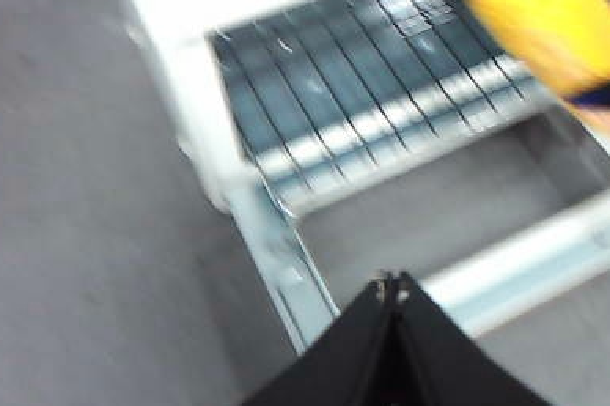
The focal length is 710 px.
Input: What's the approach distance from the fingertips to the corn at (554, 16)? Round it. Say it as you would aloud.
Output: Twenty-six centimetres
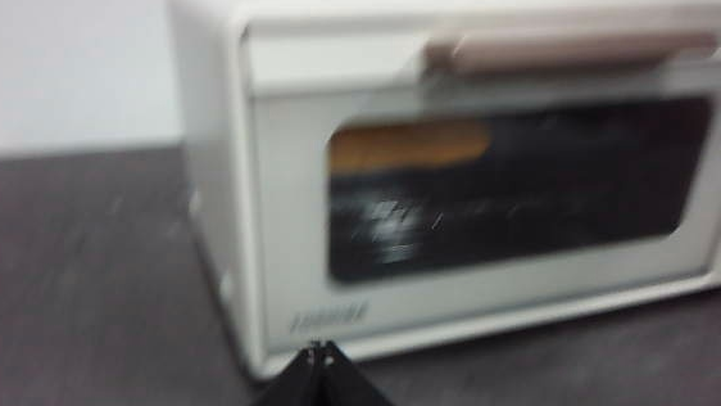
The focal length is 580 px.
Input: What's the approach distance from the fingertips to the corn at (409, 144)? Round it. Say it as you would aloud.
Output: Fifteen centimetres
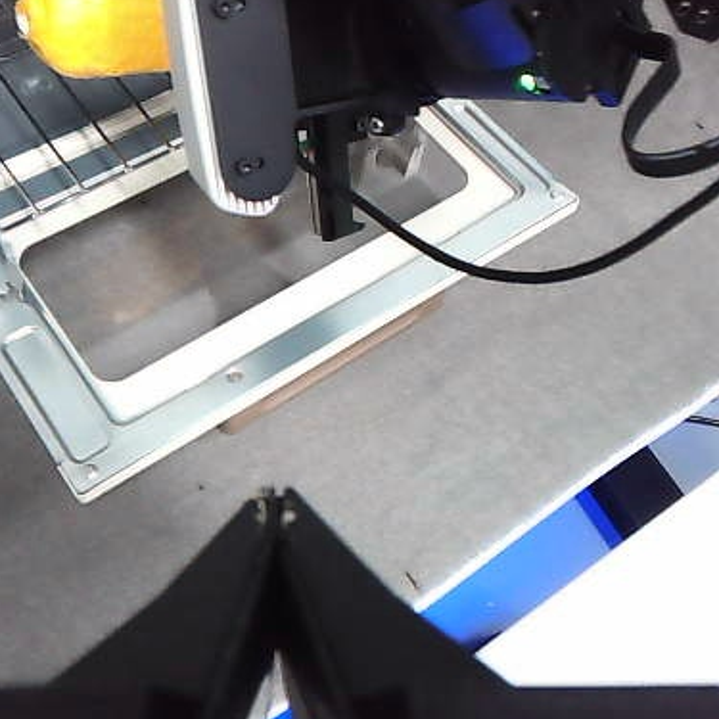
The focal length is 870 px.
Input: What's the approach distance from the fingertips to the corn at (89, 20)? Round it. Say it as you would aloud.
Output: Twenty-one centimetres
